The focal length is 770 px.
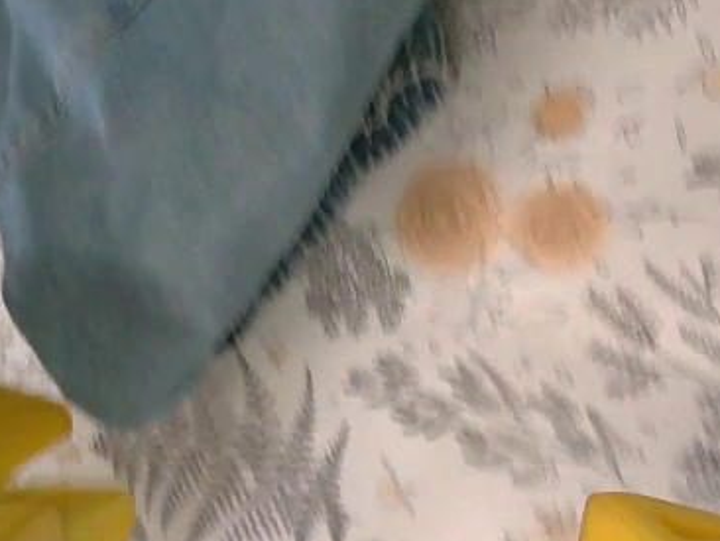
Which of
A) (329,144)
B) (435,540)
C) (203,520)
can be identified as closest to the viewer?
(329,144)

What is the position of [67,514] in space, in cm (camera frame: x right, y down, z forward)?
(-8.4, 7.0, 21.8)

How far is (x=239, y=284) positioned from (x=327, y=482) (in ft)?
0.301

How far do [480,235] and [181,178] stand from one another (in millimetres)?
107

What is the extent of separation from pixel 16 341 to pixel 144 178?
20.2cm

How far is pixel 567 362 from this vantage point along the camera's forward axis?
25.3cm

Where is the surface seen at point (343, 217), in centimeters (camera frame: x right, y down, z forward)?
(-0.7, -2.1, 30.5)

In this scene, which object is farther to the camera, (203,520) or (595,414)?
(203,520)

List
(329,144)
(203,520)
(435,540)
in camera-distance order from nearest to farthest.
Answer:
(329,144) → (435,540) → (203,520)

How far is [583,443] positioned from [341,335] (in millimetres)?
99

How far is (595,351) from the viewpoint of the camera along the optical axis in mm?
249

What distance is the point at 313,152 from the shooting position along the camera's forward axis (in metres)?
0.234

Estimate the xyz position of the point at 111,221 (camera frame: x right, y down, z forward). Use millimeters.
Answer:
(-94, -19, 285)

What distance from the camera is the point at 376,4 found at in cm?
22.0

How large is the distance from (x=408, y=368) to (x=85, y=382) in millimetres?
122

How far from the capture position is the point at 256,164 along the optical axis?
245 mm

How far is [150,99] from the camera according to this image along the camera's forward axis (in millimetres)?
279

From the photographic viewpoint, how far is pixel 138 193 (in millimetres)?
278

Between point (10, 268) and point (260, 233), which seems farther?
point (10, 268)

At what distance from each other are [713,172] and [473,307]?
0.088 meters

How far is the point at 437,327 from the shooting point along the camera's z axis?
0.918 feet

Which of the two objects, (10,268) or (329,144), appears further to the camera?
(10,268)

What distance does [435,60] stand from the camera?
0.280 metres
